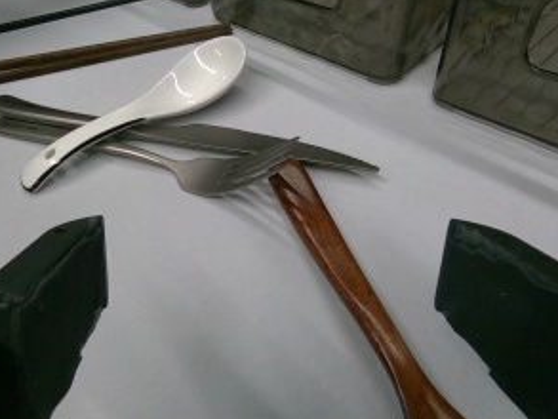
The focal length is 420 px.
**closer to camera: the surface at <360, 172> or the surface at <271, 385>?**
the surface at <271, 385>

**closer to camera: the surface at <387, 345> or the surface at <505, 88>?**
the surface at <387, 345>

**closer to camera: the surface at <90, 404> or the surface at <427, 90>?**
the surface at <90, 404>

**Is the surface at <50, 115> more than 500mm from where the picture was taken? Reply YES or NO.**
NO

